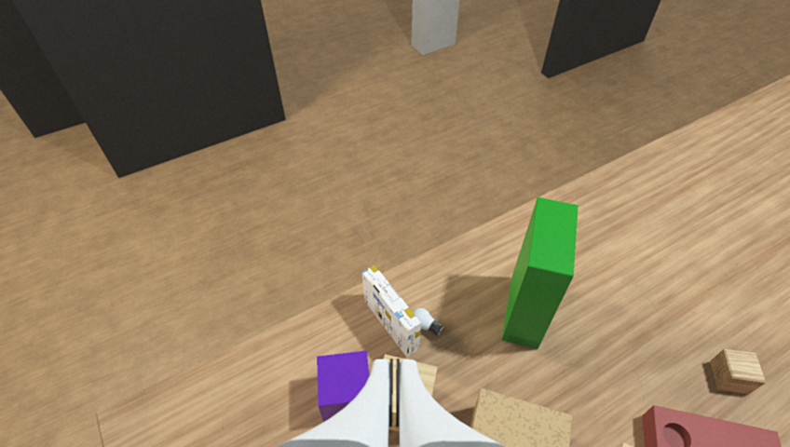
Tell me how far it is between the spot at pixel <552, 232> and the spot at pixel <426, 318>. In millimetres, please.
175
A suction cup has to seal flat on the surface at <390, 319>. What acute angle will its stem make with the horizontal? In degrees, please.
0
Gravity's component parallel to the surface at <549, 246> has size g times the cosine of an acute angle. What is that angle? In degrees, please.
90
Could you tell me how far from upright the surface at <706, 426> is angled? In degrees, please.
90
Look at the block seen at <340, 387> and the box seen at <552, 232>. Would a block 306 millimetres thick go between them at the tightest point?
no
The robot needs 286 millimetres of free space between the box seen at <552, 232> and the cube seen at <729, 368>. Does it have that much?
no
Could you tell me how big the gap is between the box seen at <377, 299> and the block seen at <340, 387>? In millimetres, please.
43
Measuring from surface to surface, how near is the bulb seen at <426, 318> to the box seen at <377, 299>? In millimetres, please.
9
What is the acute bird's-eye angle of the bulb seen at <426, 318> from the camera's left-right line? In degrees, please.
37
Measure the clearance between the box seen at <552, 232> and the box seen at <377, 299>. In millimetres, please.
95
